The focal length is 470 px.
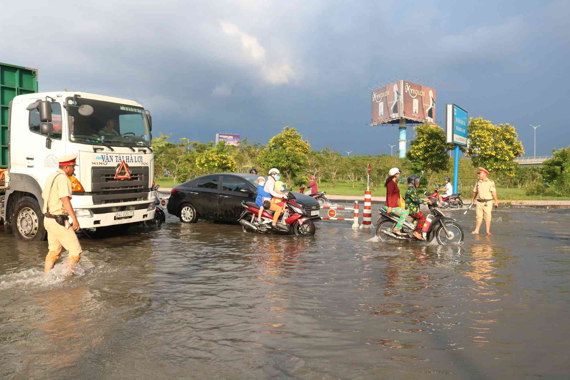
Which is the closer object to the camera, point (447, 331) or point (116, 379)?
point (116, 379)

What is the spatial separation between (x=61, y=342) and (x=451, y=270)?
6.05m

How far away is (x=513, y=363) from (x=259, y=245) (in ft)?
24.2

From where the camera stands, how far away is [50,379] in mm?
3697

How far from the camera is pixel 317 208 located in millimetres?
14086

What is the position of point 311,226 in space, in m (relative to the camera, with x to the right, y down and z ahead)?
(0.70, 0.97, 12.53)

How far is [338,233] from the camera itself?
13.1 metres

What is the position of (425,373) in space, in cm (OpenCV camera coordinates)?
(114, 149, 385)

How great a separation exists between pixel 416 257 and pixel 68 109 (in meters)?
7.76

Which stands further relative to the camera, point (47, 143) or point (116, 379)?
point (47, 143)

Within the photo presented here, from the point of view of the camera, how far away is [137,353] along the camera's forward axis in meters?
4.23

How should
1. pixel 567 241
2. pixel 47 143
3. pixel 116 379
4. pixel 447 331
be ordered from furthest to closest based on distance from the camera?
pixel 567 241 > pixel 47 143 > pixel 447 331 > pixel 116 379

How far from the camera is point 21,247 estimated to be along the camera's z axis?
397 inches

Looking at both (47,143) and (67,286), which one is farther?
(47,143)

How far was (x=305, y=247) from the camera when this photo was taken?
1069 cm

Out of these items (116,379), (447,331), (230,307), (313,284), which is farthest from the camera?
(313,284)

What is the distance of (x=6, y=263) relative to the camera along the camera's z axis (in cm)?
839

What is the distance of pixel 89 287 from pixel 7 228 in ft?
21.2

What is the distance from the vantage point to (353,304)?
591 cm

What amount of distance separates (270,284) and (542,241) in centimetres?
814

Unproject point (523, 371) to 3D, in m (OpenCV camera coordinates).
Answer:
(1.95, 1.48, 3.88)

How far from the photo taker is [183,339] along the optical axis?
4641 mm

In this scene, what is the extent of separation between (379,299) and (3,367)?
13.7ft
